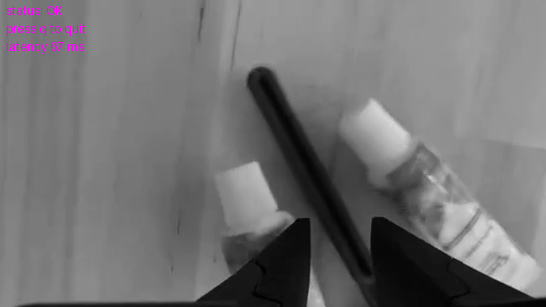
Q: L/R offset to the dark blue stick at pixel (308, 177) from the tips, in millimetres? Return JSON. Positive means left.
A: {"left_mm": 13}
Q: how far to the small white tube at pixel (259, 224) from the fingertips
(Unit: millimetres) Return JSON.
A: {"answer_mm": 29}
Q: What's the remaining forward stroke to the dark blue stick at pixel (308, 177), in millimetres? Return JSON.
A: {"answer_mm": 15}
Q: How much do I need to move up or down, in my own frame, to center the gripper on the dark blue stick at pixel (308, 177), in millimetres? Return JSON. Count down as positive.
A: {"down_mm": -16}
